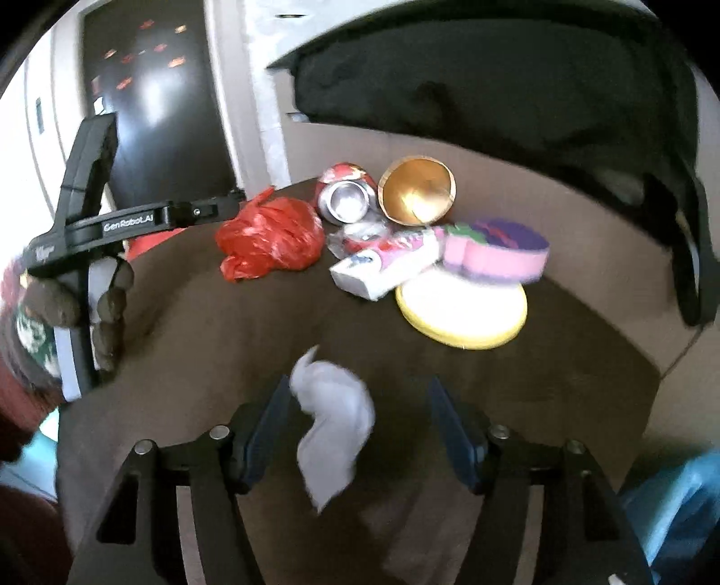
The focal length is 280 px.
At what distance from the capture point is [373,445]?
0.145 m

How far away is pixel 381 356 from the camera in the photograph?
0.190 meters

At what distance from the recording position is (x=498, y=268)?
0.646 feet

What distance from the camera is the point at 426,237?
226 millimetres

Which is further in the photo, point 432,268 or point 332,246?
point 332,246

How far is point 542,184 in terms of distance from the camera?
198 millimetres

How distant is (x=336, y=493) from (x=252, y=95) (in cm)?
86.0

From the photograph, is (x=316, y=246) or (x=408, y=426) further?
(x=316, y=246)

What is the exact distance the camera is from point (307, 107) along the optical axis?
0.466 metres

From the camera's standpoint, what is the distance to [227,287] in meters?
0.264

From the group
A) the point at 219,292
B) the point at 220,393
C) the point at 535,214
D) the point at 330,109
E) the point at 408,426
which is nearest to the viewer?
the point at 408,426

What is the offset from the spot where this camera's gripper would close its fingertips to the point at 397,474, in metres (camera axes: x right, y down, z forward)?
(0.020, 0.057, 0.001)

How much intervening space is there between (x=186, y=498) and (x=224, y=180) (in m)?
2.285

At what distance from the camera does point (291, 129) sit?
620 millimetres

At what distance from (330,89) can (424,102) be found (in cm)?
23.3

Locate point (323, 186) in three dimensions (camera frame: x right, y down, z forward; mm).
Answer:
(-47, -156, 341)

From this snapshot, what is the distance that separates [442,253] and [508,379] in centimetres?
11.3

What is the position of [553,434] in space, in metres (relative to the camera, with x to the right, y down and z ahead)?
(0.124, 0.082, 0.130)

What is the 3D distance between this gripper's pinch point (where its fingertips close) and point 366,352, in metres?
0.065

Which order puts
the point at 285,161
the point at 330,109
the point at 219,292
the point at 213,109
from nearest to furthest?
1. the point at 219,292
2. the point at 330,109
3. the point at 285,161
4. the point at 213,109

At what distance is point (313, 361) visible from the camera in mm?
191

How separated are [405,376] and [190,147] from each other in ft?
7.313

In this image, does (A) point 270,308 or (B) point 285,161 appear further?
(B) point 285,161

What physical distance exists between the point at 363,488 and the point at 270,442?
0.251 feet

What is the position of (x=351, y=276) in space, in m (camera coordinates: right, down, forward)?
(-0.005, -0.021, 0.212)

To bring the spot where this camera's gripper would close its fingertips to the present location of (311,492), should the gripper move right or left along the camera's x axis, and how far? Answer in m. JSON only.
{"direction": "left", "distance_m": 0.027}

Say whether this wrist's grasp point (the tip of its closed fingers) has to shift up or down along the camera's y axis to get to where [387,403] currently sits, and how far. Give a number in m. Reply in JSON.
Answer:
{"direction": "down", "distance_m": 0.025}
